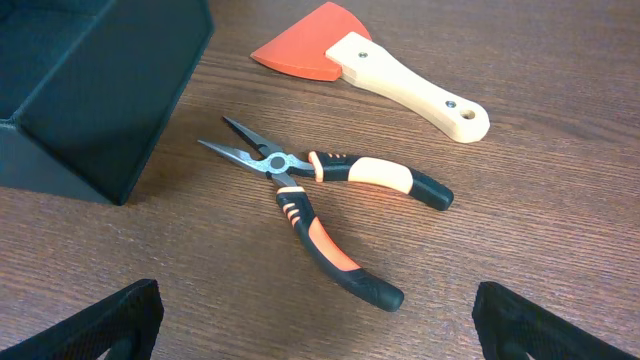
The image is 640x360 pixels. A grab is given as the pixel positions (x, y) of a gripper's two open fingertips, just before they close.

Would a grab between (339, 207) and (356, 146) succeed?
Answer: Yes

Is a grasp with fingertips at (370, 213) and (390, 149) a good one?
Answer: Yes

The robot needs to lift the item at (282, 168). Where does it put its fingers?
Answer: [[331, 200], [351, 151]]

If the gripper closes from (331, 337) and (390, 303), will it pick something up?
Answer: No

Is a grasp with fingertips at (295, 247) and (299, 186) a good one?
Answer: No

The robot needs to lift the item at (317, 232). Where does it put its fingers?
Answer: [[300, 277], [349, 235]]

